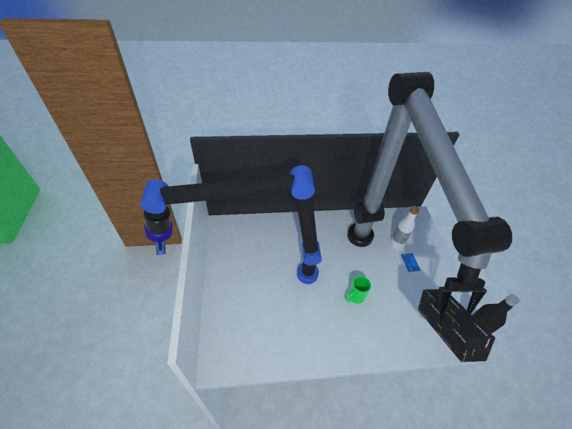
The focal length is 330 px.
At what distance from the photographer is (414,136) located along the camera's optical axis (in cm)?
131.5

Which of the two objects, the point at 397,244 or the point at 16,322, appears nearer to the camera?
the point at 397,244

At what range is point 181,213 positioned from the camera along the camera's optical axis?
2.66 metres

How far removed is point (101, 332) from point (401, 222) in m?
1.87

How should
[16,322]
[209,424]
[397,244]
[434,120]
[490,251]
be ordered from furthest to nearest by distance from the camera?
[16,322]
[209,424]
[397,244]
[434,120]
[490,251]

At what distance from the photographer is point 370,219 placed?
1292 mm

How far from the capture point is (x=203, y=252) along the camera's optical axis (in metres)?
1.31

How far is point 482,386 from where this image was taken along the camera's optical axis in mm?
1923

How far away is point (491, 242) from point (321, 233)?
2.527ft

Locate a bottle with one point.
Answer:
[404, 229]

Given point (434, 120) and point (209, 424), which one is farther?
point (209, 424)

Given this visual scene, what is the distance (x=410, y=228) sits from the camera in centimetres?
131.1

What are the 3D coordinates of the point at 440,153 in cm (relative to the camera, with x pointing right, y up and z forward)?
(39.3, 15.5, 83.8)

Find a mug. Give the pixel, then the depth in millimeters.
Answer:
(360, 285), 1266 millimeters

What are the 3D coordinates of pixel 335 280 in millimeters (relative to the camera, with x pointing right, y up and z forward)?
(197, -262, 1307)

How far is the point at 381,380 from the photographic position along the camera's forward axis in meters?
1.92

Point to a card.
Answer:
(410,262)

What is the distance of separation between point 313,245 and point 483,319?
577 mm

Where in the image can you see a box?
[457,327]

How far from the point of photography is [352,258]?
54.25 inches

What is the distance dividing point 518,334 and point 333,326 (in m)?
1.68
